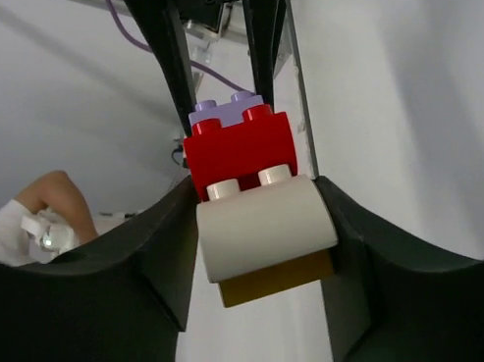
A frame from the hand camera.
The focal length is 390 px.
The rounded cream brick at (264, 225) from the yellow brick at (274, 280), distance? Approx. 1.5 cm.
